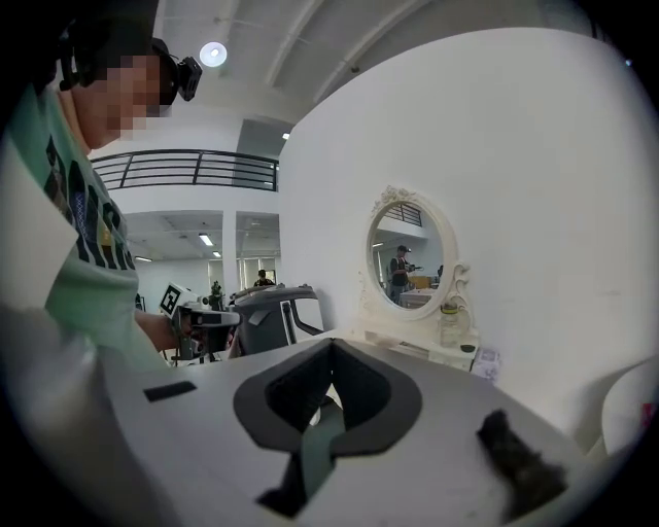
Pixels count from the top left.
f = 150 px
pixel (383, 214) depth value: 0.85 metres.
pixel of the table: (418, 344)
